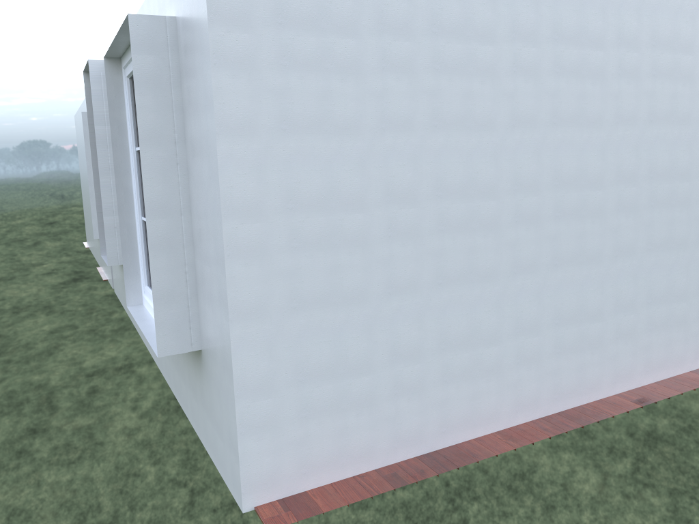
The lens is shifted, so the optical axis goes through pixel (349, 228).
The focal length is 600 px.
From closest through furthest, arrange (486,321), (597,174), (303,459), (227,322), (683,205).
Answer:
(227,322), (303,459), (486,321), (597,174), (683,205)

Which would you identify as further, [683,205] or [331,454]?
[683,205]

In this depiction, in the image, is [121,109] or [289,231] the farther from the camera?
[121,109]

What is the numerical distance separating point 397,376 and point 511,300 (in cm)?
93

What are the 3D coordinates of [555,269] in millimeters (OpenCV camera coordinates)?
(1378, 279, 4048)

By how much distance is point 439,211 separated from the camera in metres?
3.58

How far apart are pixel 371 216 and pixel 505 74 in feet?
4.13

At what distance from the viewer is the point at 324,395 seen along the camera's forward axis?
3343mm

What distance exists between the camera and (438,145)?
11.6ft

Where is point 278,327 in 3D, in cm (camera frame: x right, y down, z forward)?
(-38, 52, 318)

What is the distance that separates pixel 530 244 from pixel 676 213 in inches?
57.1

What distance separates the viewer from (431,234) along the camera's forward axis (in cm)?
357

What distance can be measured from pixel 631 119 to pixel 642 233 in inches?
32.6

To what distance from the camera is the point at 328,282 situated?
3292 millimetres

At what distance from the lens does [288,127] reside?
311 cm

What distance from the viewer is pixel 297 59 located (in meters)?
3.10

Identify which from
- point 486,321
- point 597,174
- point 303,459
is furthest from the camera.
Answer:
point 597,174

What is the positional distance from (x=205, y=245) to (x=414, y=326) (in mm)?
1297

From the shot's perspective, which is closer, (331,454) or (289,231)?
(289,231)

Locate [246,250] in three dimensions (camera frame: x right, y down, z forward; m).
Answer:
(-0.52, 0.11, 3.06)

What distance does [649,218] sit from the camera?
4429 mm

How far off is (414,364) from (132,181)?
2.76 metres

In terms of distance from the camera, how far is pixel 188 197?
11.8 feet
